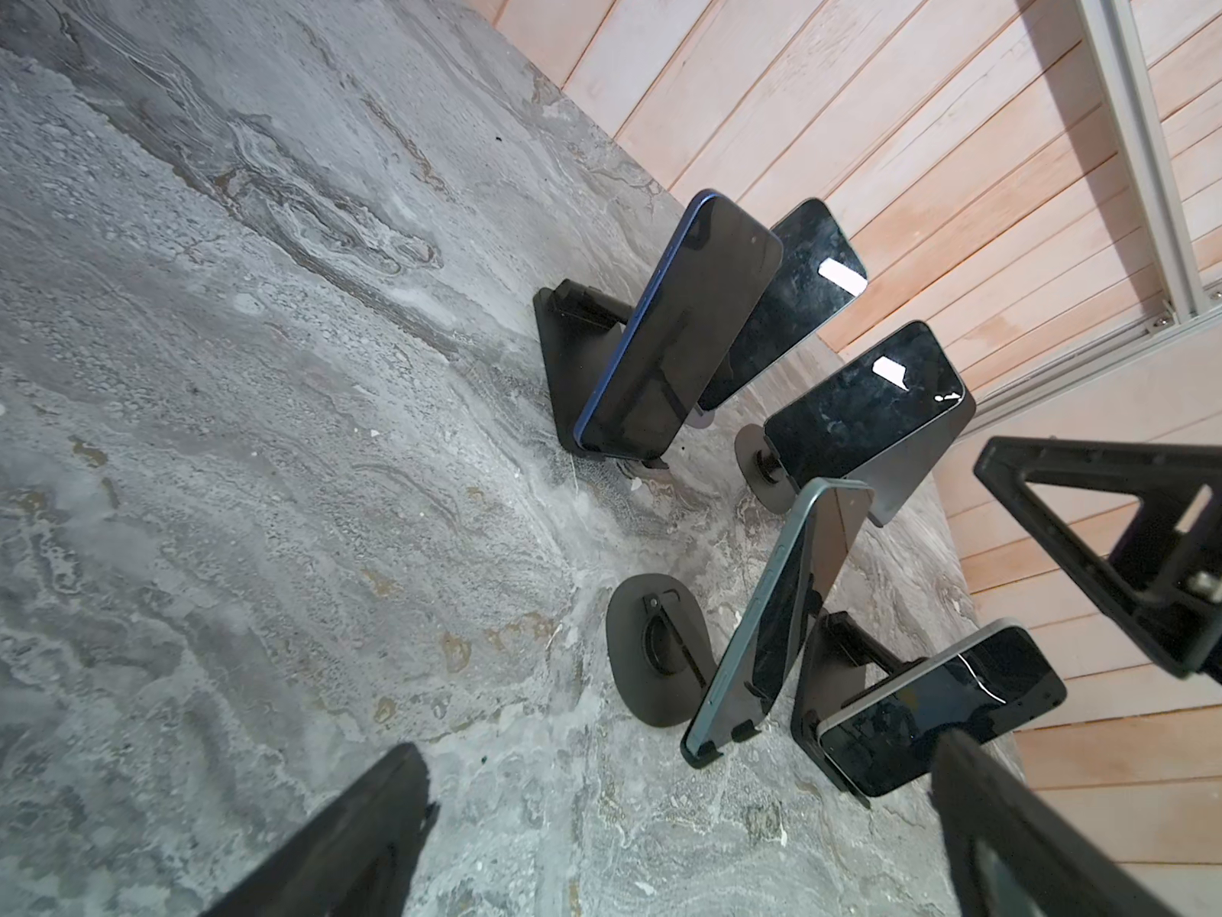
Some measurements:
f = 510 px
<question>Viewing this photo on a small screen that starts at the top and scrolls down, which of the blue-edged phone at (721, 256) or the dark phone at (996, 682) comes into view first?</question>
<answer>the blue-edged phone</answer>
<question>Moving your eyes downward from the top of the picture, which do you hit first: the blue-edged phone at (721, 256) or the dark phone at (996, 682)?</question>
<answer>the blue-edged phone</answer>
<question>If the blue-edged phone at (721, 256) and the dark phone at (996, 682) traded places in a tray, with the blue-edged phone at (721, 256) moving to where the dark phone at (996, 682) is, which way in the image would the blue-edged phone at (721, 256) move, right or left?</question>
<answer>right</answer>
<question>Could the gripper sweep through the whole right half of the photo and hit the dark phone at (996, 682)?</question>
<answer>yes</answer>
